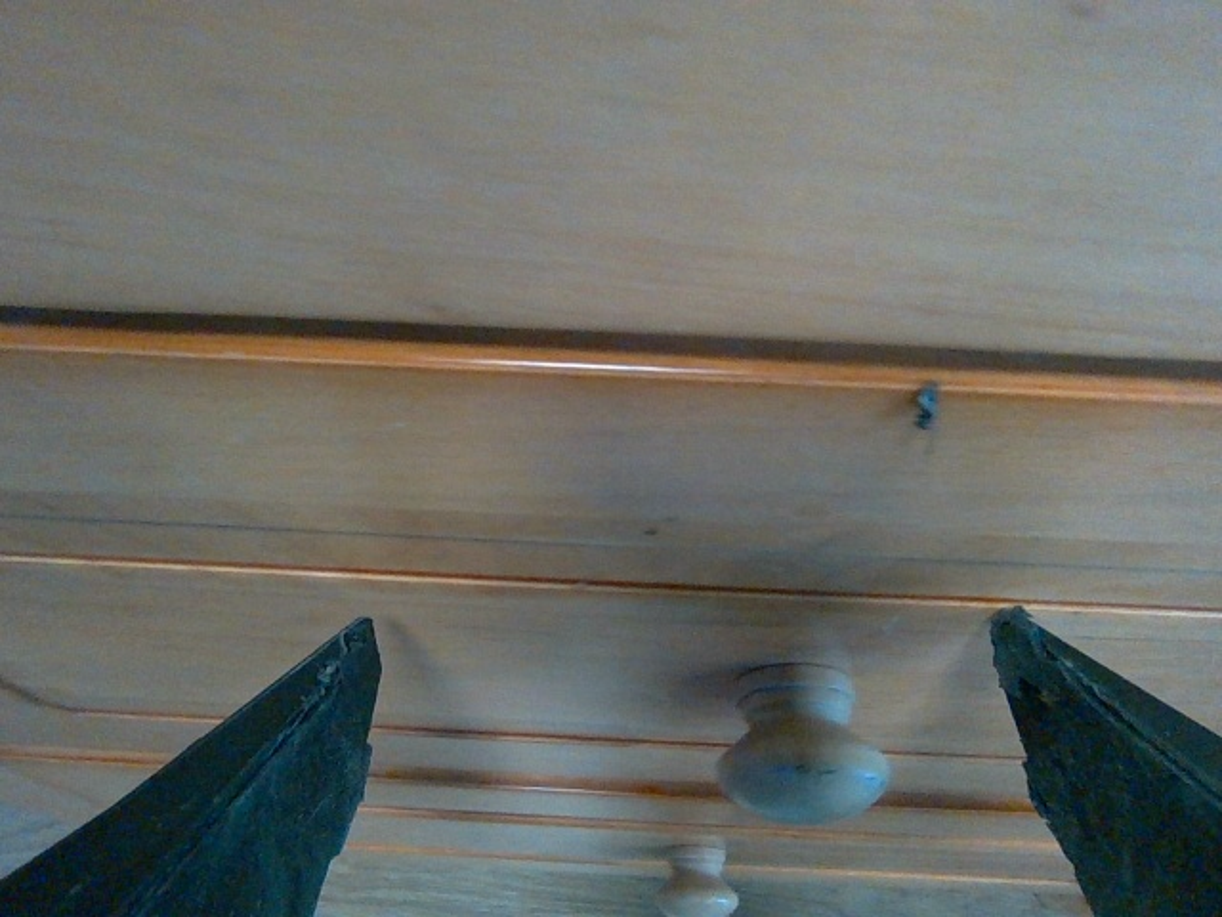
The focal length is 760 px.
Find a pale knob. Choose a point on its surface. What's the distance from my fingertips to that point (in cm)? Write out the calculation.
Where the fingertips would meet: at (672, 638), depth: about 10.0 cm
Pale knob: at (800, 740), depth: about 10.6 cm
Ahead = object depth - fingertip depth = 10.6 - 10.0 = 0.6 cm
Right of the fingertips: about 1.9 cm
Down from the fingertips: about 1.6 cm
Distance = sqrt(ahead^2 + right^2 + down^2) = sqrt(0.6^2 + 1.9^2 + 1.6^2) = 2.6 cm
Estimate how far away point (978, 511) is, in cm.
7.8
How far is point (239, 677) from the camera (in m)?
0.124
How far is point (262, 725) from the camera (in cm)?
7.6
